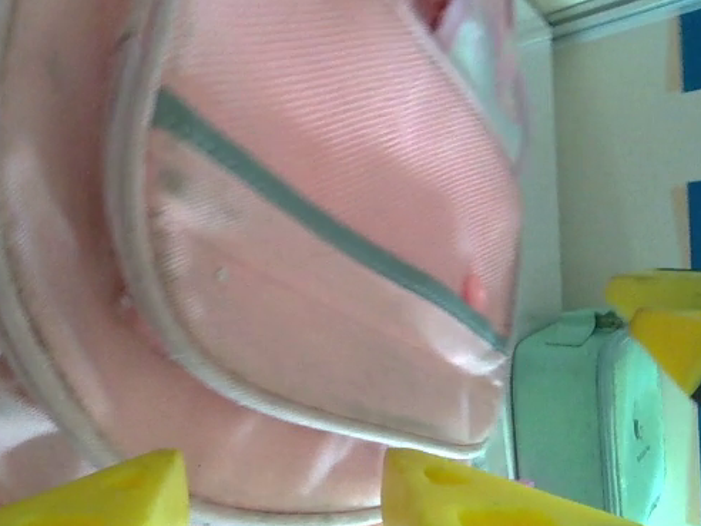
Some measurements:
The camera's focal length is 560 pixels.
Query: What move do the gripper fingers need, in their own frame, to reach the teal trim strip?
Result: Left: 0.023 m, up: 0.049 m, forward: 0.054 m.
Query: What's the fingertip-to-target distance if the target is the bag @ <175, 191>?
Result: 0.062 m.
